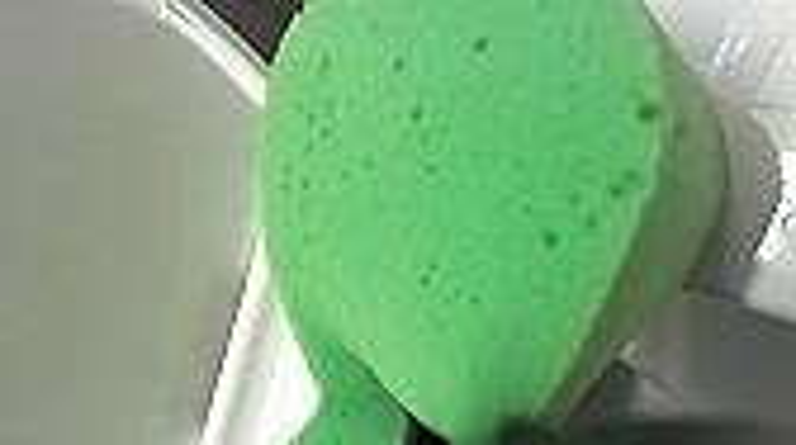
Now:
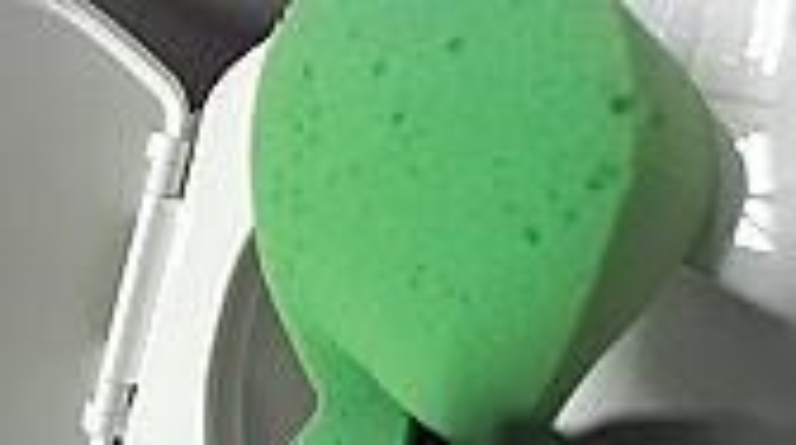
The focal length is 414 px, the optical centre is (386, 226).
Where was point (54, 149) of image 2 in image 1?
[158, 197]
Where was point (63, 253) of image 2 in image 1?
[162, 322]
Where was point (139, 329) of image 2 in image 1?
[244, 418]
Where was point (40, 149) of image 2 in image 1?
[142, 197]
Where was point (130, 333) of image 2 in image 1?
[233, 423]
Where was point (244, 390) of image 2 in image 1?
out of view
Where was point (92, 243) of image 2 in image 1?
[194, 310]
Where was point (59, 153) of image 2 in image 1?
[163, 203]
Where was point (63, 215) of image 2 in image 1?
[164, 277]
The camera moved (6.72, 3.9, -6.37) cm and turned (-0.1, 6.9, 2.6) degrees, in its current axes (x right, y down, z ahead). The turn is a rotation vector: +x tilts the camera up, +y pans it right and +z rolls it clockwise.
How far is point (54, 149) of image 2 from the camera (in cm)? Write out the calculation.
In image 1: (158, 197)
Lens distortion: small
With the camera's turn undone = (158, 197) rotated by (0.1, -6.9, -2.6) degrees = (87, 206)
Disparity in y = 206 − 149 = 57 px
Pixels from centre = 206 − 226 = -20 px
Depth = (focal length × move down − pixels from centre × move ahead) ÷ disparity = (414 × 3.9 − (-20) × (-6.37)) ÷ 57 = (1614.6 − 127.4) ÷ 57 = 1487.2 ÷ 57 = 26.1 cm
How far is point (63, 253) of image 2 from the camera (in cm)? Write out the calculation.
In image 1: (162, 322)
Lens distortion: small
With the camera's turn undone = (162, 322) rotated by (0.1, -6.9, -2.6) degrees = (98, 341)
Disparity in y = 341 − 253 = 88 px
Pixels from centre = 341 − 226 = 115 px
Depth = (focal length × move down − pixels from centre × move ahead) ÷ disparity = (414 × 3.9 − 115 × (-6.37)) ÷ 88 = (1614.6 − (-732.55)) ÷ 88 = 2347.15 ÷ 88 = 26.7 cm
